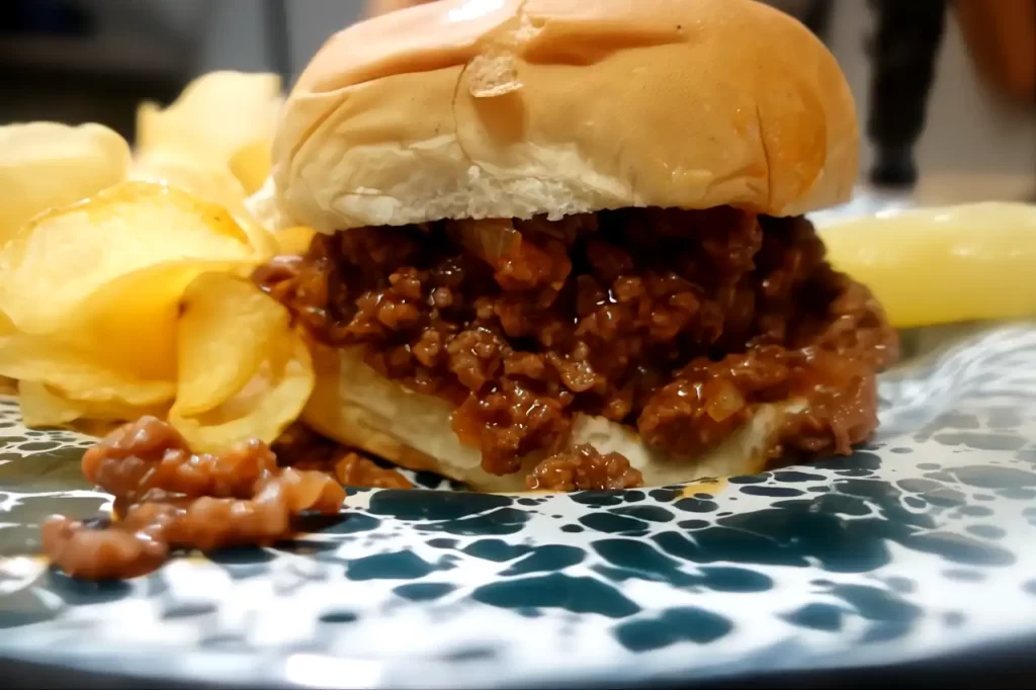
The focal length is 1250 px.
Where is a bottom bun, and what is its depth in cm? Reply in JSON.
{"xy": [443, 454], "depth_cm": 21.7}
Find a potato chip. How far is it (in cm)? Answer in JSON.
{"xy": [238, 367], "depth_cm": 21.2}
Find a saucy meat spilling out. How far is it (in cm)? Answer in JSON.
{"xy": [601, 332], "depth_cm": 20.7}
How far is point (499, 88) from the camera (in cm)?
19.5
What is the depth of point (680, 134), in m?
0.194
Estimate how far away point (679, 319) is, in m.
0.207
